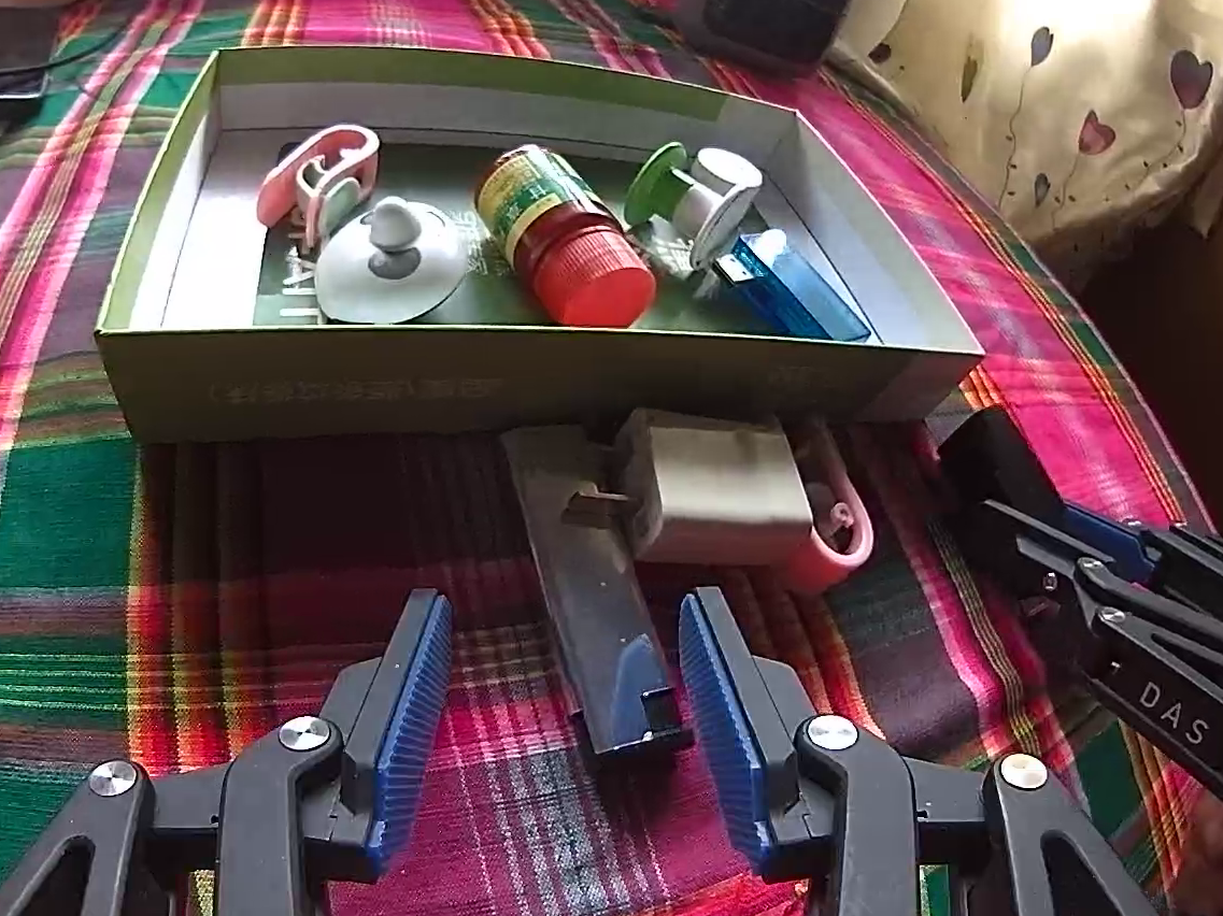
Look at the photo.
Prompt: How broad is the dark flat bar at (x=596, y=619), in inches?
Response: Approximately 0.8 inches.

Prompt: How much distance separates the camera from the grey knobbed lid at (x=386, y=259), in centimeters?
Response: Roughly 15.5 centimeters from the viewpoint.

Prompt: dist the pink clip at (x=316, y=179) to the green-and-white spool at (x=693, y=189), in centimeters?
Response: That's roughly 11.9 centimeters.

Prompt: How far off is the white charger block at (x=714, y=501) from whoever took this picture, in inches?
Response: Looks like 5.4 inches.

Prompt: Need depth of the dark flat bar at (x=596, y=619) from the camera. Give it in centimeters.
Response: The camera is 12.8 centimeters from the dark flat bar at (x=596, y=619).

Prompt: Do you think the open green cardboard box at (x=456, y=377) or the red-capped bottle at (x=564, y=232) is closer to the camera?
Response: Should be the open green cardboard box.

